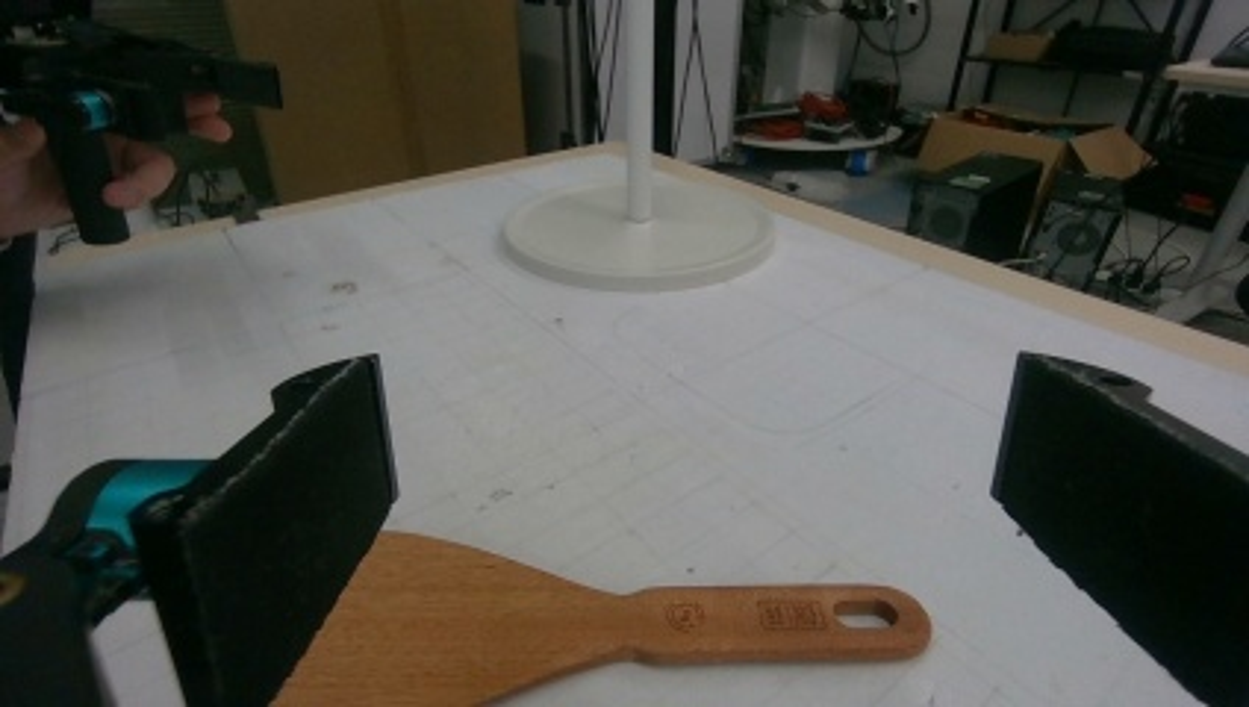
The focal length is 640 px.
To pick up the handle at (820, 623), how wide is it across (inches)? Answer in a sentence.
To fit around the handle at (820, 623), the fingers should spread 0.9 in.
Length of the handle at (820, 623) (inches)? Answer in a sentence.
The maximum extent of the handle at (820, 623) is roughly 3.6 in.
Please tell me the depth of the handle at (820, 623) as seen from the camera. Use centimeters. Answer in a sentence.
The distance between the lens and the handle at (820, 623) is 19.5 cm.
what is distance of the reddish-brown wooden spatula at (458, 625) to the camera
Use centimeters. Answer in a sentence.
The camera sees the reddish-brown wooden spatula at (458, 625) at a depth of 20.2 cm.
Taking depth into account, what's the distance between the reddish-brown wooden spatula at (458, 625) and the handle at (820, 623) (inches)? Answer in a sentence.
The actual distance between the reddish-brown wooden spatula at (458, 625) and the handle at (820, 623) is close to 4.4 in.
